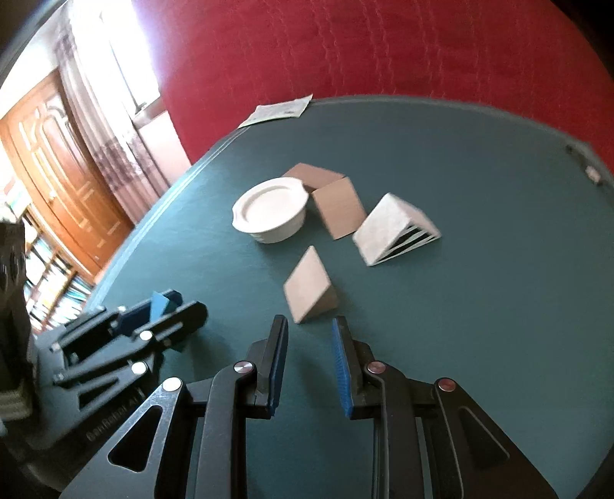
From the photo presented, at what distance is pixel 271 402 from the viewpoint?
6.8 cm

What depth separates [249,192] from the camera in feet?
0.662

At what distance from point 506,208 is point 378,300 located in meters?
0.144

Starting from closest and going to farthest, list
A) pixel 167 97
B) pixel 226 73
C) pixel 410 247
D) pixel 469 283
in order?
pixel 469 283
pixel 410 247
pixel 226 73
pixel 167 97

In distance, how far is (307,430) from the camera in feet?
0.327

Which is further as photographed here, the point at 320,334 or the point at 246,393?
the point at 320,334

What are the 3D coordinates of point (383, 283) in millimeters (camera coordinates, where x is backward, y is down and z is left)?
(-141, 14, -45)

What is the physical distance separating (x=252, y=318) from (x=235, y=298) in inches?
0.92

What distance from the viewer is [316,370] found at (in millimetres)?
120

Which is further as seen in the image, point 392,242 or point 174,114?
point 174,114

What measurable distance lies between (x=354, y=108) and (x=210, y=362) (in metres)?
0.405

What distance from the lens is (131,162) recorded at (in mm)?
1338

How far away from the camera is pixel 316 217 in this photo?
0.191 m

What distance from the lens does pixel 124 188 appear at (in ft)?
5.031

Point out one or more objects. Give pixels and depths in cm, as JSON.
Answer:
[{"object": "tan wedge", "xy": [309, 286], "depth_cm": 13.4}, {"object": "blue block", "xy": [159, 303], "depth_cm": 12.8}]

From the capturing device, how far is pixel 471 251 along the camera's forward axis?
135 millimetres

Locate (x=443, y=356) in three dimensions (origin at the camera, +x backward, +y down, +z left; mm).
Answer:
(-104, 50, -71)

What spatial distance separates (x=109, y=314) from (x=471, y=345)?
0.229m
